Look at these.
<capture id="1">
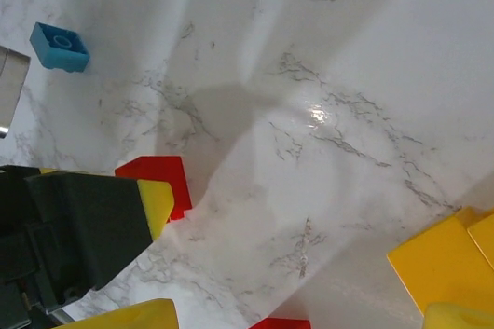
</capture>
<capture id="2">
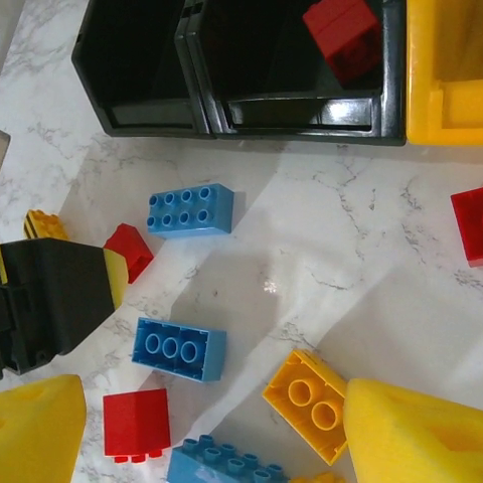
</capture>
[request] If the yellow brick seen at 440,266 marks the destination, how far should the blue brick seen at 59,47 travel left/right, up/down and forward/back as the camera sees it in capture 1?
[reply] Right: 24.8 centimetres, down: 14.0 centimetres, back: 16.2 centimetres
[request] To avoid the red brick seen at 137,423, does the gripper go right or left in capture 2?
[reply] Right
